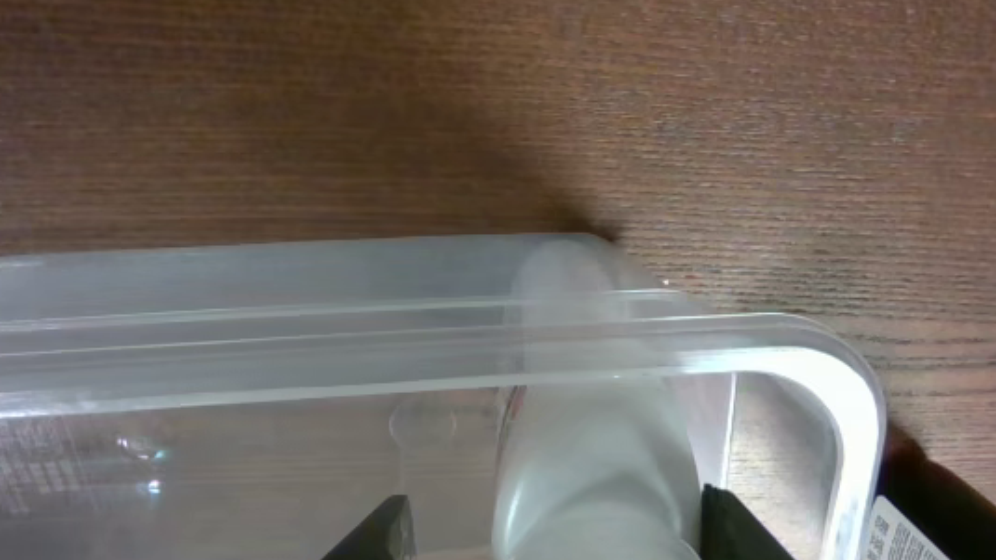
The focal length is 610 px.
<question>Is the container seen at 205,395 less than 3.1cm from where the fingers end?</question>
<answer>no</answer>
